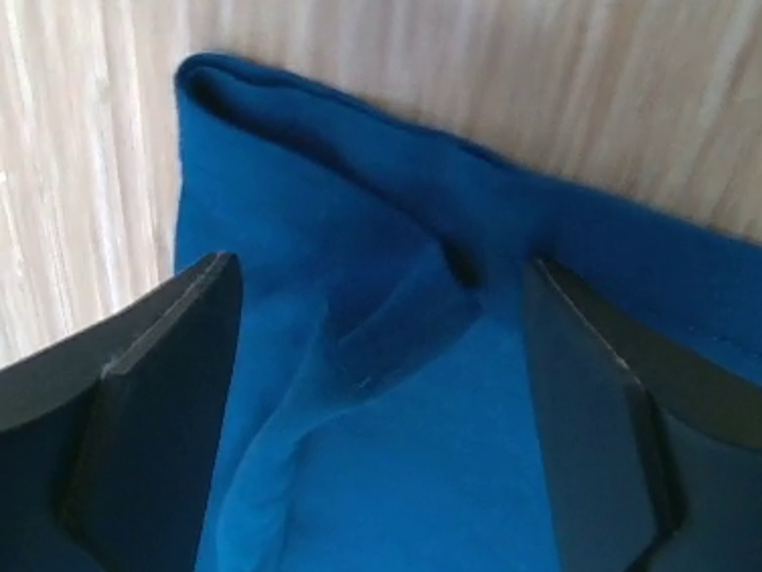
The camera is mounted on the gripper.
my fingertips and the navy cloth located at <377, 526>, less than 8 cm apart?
no
